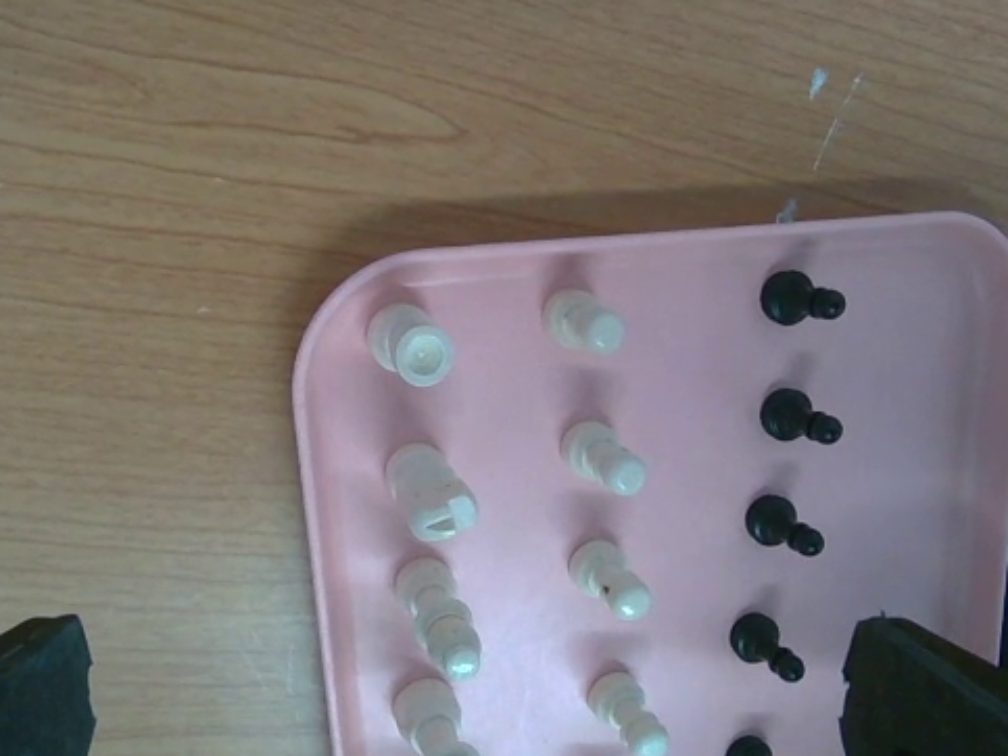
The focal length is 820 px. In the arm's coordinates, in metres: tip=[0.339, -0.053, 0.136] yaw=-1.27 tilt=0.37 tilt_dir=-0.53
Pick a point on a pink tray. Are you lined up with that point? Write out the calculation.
Pink tray: pixel (917, 368)
Spot straight below the gripper: (337, 425)
Gap right in the picture ≈ 0.180 m
Gap up in the picture ≈ 0.006 m
Picture right, in the arm's axes = (cos(yaw), sin(yaw)) = (cos(-1.27), sin(-1.27)) = (0.296, -0.955)
Picture up, in the arm's axes = (-sin(yaw), cos(yaw)) = (0.955, 0.296)
Move = gap right × picture right + gap up × picture up = 0.180 × (0.296, -0.955) + 0.006 × (0.955, 0.296) = (0.059, -0.170) m
Goal = tip + move = (0.339, -0.053) + (0.059, -0.170) = (0.398, -0.223) m
Distance to move = √(0.059² + (-0.170)²) = 0.180 m
Lined up (within 0.02 m)? 0.180 ≥ 0.02, so no
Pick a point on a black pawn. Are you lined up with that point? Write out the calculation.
Black pawn: pixel (787, 410)
Spot straight below the gripper: (337, 425)
Gap right in the picture ≈ 0.130 m
Gap up in the picture ≈ -0.004 m
Picture right, in the arm's axes = (cos(yaw), sin(yaw)) = (cos(-1.27), sin(-1.27)) = (0.296, -0.955)
Picture up, in the arm's axes = (-sin(yaw), cos(yaw)) = (0.955, 0.296)
Move = gap right × picture right + gap up × picture up = 0.130 × (0.296, -0.955) + (-0.004) × (0.955, 0.296) = (0.035, -0.125) m
Goal = tip + move = (0.339, -0.053) + (0.035, -0.125) = (0.374, -0.178) m
Distance to move = √(0.035² + (-0.125)²) = 0.130 m
Lined up (within 0.02 m)? 0.130 ≥ 0.02, so no
